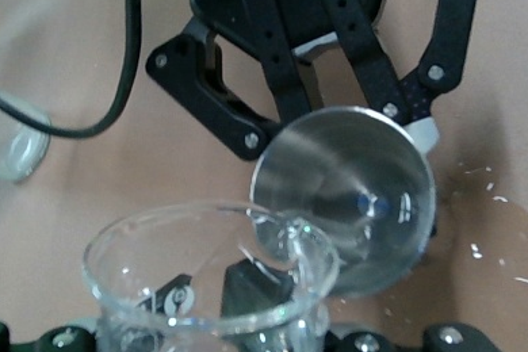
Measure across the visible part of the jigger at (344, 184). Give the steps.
Actual size ≈ 4.9 cm
Endpoints: (291, 123), (413, 264)
Size in the image = √((413 − 291)² + (264 − 123)²) = 186 px
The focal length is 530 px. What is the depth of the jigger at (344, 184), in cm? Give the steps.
Distance = focal length × actual size ÷ size in the image = 530 × 4.9 ÷ 186 = 14.0 cm
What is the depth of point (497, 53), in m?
0.270
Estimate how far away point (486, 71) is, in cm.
27.0
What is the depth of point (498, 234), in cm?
23.4
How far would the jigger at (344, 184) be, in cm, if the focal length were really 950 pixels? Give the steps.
Distance = focal length × actual size ÷ size in the image = 950 × 4.9 ÷ 186 = 25.0 cm
